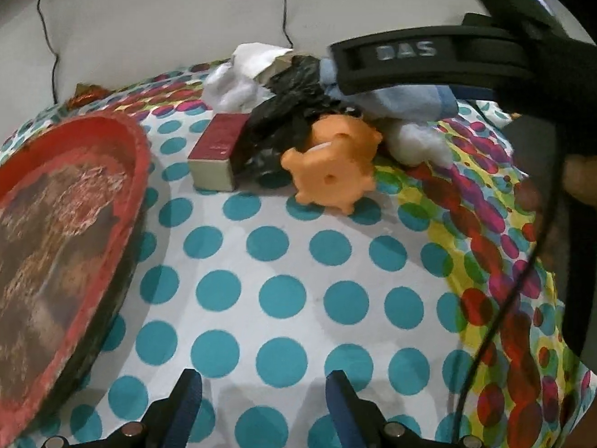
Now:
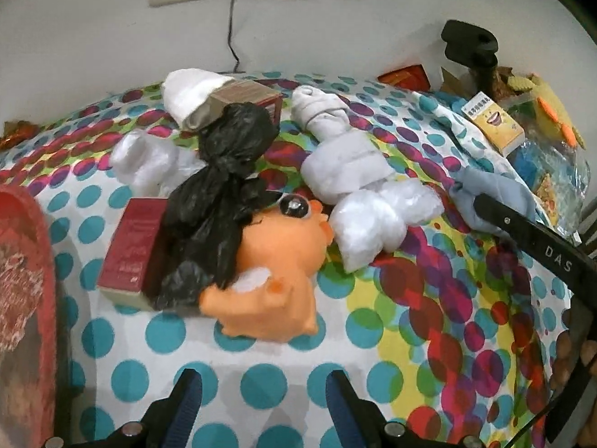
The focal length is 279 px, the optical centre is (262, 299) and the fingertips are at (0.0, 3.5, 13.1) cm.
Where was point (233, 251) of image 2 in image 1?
[307, 134]
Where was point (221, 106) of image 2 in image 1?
[287, 63]
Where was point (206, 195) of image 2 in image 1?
[284, 105]
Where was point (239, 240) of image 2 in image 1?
[309, 130]
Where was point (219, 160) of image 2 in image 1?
[289, 92]
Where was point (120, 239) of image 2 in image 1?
[208, 135]
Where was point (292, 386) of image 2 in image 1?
[355, 250]
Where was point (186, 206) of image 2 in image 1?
[269, 110]
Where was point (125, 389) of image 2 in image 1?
[197, 249]
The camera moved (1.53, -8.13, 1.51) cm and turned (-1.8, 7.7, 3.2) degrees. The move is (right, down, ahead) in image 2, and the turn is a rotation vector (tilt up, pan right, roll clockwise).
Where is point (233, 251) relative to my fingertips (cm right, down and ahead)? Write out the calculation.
Same point in image 1: (307, 134)
Lens distortion: too large to triangulate
Depth ≈ 12.4 cm
Right of the camera = (x - centre x) × depth / focal length = (233 - 262) × 12.4 / 279 = -1.3 cm
Down from the camera = (y - centre y) × depth / focal length = (251 - 299) × 12.4 / 279 = -2.1 cm
Offset = (right, down, depth) - fingertips = (-1.3, -2.1, 12.4) - (0.0, 3.5, 13.1) = (-1.3, -5.6, -0.7) cm
Would the fingertips close on that exact spot? no
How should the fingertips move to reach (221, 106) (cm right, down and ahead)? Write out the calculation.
Same point in image 1: (287, 63)
Lens distortion: too large to triangulate
Depth ≈ 17.6 cm
Right of the camera ≈ -3.2 cm
Down from the camera ≈ -14.9 cm
Offset = (right, down, depth) - fingertips = (-3.2, -14.9, 17.6) - (0.0, 3.5, 13.1) = (-3.2, -18.4, 4.5) cm
Would the fingertips close on that exact spot? no
